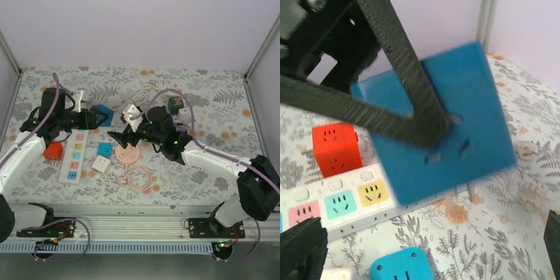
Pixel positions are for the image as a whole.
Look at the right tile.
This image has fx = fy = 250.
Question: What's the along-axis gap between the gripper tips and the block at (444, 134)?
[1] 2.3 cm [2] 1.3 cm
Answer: 1

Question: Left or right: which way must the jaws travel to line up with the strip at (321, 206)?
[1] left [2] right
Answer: 1

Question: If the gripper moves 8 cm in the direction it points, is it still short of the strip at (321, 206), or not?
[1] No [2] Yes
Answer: 2

